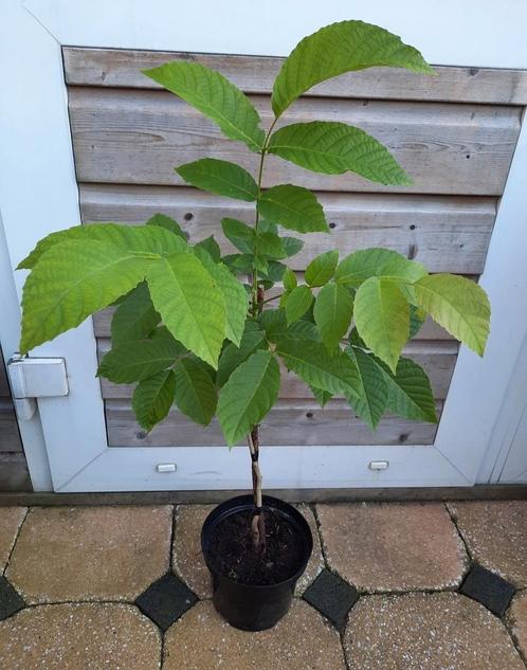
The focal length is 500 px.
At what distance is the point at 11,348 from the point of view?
131 centimetres

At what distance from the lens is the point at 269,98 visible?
1071mm

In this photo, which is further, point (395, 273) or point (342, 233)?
point (342, 233)

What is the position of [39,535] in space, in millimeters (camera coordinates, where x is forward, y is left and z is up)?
(1466, 652, -583)

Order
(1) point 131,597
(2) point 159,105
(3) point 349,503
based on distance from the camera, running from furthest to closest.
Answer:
(3) point 349,503 > (1) point 131,597 > (2) point 159,105

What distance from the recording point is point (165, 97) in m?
1.06

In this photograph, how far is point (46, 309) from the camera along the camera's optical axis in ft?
1.53

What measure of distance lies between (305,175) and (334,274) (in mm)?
491

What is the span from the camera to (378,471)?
158 centimetres

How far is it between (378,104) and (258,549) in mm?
1067

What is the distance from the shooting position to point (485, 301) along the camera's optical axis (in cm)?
53

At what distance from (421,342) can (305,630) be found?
2.61ft

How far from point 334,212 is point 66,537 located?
118 cm

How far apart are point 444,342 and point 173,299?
106cm

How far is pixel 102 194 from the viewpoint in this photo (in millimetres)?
1146

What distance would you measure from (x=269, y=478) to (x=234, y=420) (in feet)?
2.95

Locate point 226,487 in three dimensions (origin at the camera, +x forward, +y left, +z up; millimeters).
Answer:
(1581, 115, -479)

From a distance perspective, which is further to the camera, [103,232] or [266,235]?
[266,235]

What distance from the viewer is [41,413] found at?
54.7 inches

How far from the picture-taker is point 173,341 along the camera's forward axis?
845 millimetres

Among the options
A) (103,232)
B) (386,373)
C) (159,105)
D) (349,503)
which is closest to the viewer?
(103,232)

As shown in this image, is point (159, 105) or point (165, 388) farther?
point (159, 105)

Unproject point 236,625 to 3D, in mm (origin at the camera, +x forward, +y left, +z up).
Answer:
(1249, 67, -720)
